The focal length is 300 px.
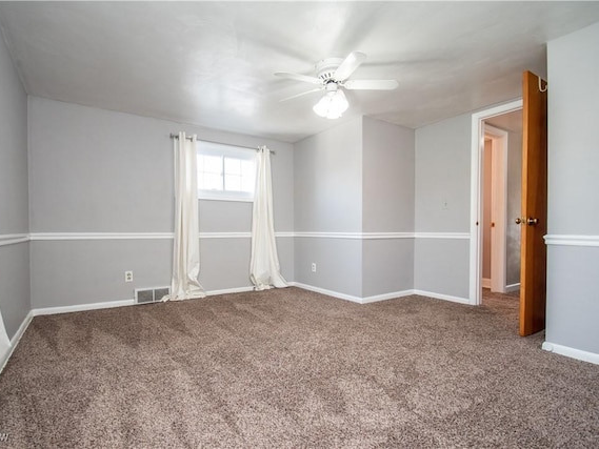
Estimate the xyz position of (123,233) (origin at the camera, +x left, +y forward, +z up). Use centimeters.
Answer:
(196, 328, -10)

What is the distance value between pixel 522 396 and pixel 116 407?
1914 mm

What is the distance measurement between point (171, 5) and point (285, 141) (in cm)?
282

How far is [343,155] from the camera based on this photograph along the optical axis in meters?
3.67

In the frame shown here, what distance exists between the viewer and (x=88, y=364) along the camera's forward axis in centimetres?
178

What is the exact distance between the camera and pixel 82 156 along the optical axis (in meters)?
3.07

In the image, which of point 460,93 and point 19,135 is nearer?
point 19,135

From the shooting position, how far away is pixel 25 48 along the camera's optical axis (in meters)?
2.04

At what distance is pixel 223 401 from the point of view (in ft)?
4.64

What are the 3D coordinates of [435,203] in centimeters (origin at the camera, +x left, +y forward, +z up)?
(-165, 376, 26)

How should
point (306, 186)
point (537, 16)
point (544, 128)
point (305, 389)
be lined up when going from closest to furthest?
1. point (305, 389)
2. point (537, 16)
3. point (544, 128)
4. point (306, 186)

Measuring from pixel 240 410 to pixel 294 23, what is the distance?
2146mm

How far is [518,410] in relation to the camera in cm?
139

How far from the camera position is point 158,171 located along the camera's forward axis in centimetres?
350

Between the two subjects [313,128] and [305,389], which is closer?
[305,389]

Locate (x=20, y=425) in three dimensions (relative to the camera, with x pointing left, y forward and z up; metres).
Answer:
(1.16, 1.21, -0.84)

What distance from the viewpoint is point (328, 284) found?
3.86 m

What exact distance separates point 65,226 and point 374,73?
129 inches

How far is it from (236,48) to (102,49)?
3.13ft

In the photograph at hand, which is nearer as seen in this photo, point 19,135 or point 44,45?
point 44,45

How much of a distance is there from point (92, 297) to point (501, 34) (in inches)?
163

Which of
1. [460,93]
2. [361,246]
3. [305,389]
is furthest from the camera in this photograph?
[361,246]

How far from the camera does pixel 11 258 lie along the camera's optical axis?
2067mm
